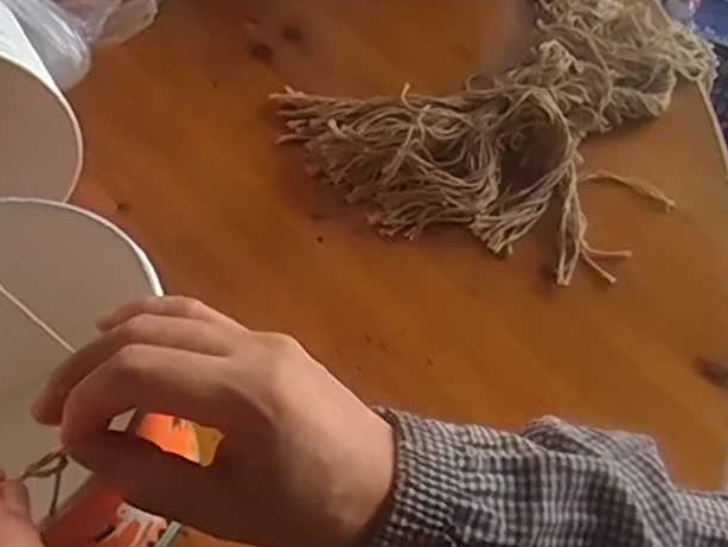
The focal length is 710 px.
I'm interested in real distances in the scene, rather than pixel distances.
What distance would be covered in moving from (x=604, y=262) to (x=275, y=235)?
22.1 centimetres

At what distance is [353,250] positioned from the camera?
1.565 ft

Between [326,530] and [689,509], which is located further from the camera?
[689,509]

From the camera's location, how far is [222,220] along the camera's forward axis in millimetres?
501

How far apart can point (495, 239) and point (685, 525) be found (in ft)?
0.76

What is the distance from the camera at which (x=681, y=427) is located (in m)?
0.40

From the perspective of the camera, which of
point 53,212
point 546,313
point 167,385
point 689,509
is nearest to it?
point 167,385

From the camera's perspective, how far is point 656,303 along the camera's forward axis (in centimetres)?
44.8

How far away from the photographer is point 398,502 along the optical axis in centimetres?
25.2

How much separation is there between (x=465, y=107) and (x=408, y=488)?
331 millimetres

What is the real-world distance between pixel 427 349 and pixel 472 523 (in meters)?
0.18

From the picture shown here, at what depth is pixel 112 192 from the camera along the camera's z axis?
0.52m

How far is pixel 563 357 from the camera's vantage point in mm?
429

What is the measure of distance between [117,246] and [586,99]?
13.93 inches

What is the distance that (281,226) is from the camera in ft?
1.61

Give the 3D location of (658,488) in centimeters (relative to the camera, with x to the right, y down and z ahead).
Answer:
(12.8, 9.3, 29.7)

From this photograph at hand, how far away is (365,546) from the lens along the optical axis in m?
0.25

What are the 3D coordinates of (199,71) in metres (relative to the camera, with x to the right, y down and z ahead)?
(-0.132, -0.163, 0.591)

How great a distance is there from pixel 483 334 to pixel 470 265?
52mm

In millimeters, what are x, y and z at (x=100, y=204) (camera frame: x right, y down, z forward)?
(-182, -48, 513)

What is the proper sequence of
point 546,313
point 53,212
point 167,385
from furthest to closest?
point 546,313 > point 53,212 > point 167,385

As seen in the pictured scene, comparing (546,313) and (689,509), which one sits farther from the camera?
(546,313)

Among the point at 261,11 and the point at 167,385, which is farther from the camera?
the point at 261,11
